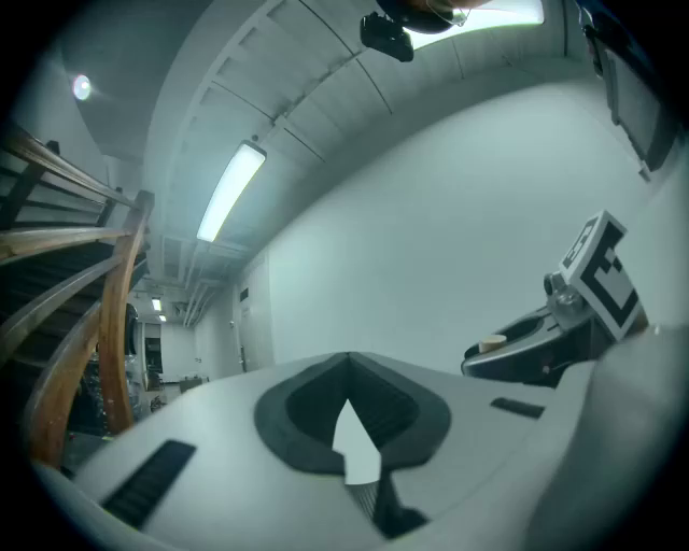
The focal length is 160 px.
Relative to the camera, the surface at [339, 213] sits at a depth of 94 centimeters.
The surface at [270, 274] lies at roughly 128 centimeters from the camera.
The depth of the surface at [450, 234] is 59 centimeters.
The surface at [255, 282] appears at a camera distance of 142 centimeters.
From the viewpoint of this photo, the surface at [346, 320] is 81 centimeters away.
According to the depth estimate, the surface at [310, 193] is 114 centimeters from the camera.
